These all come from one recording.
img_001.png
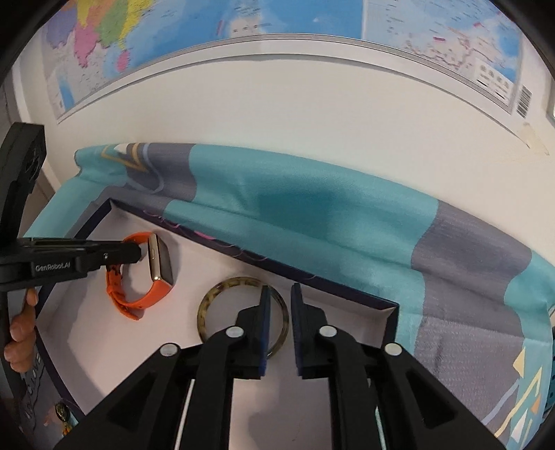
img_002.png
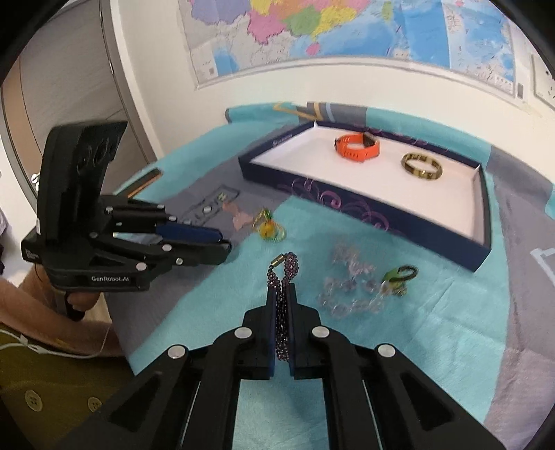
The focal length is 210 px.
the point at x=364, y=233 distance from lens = 7.1 inches
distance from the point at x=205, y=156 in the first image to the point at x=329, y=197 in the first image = 5.2 inches
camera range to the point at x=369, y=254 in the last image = 6.4 inches
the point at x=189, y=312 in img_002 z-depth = 6.0 inches
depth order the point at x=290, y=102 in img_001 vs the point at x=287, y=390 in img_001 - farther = the point at x=290, y=102 in img_001
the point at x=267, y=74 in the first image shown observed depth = 5.3 inches
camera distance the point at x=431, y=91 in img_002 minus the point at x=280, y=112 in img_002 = -8.9 inches
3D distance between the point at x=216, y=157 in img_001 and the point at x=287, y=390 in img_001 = 8.3 inches
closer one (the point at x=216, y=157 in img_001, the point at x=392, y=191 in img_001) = the point at x=392, y=191 in img_001
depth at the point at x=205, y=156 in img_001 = 8.0 inches
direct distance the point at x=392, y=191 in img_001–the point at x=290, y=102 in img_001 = 4.5 inches
